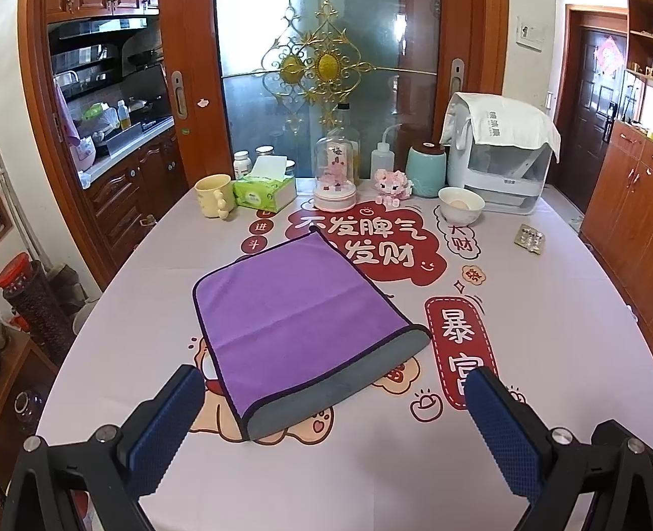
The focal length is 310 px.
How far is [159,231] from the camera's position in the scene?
2.323 ft

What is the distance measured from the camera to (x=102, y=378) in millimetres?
384

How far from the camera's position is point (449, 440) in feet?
1.051

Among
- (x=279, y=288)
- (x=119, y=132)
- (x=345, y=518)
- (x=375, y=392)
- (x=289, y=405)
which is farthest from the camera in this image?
(x=119, y=132)

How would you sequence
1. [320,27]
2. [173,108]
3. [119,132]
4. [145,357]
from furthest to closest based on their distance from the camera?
[119,132], [173,108], [320,27], [145,357]

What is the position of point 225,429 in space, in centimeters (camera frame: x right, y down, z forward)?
(-13.0, 20.7, 34.2)

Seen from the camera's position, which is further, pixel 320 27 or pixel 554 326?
pixel 320 27

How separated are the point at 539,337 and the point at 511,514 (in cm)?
30.4

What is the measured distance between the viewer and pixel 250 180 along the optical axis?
0.739 m

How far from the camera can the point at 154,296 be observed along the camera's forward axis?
1.734 feet

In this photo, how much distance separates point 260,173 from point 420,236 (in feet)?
1.379

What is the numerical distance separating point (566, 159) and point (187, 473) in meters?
3.871

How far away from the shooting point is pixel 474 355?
1.370 ft

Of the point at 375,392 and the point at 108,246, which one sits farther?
the point at 108,246

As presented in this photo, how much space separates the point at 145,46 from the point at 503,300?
108.56 inches

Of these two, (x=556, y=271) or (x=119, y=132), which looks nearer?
(x=556, y=271)

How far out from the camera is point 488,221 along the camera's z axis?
708 millimetres

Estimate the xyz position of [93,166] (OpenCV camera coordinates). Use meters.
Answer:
(-1.228, -0.540, 1.234)

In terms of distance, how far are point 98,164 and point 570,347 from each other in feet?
6.444

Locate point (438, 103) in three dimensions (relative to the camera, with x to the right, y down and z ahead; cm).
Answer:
(30.9, -45.8, 74.3)

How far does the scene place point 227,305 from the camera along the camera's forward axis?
502mm

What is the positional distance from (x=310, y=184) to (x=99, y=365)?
69.8 centimetres

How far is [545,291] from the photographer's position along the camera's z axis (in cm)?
51.2
